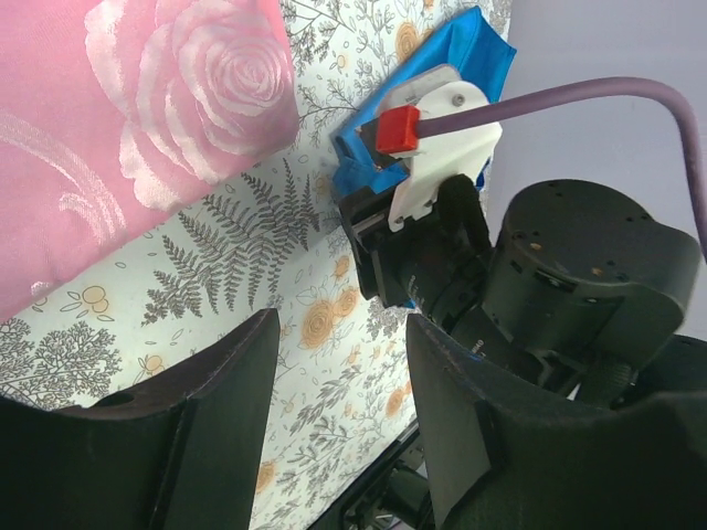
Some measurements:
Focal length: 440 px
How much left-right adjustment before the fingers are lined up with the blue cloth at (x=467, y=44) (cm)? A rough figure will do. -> 12 centimeters right
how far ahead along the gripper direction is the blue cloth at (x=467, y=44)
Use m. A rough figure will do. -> 0.38 meters
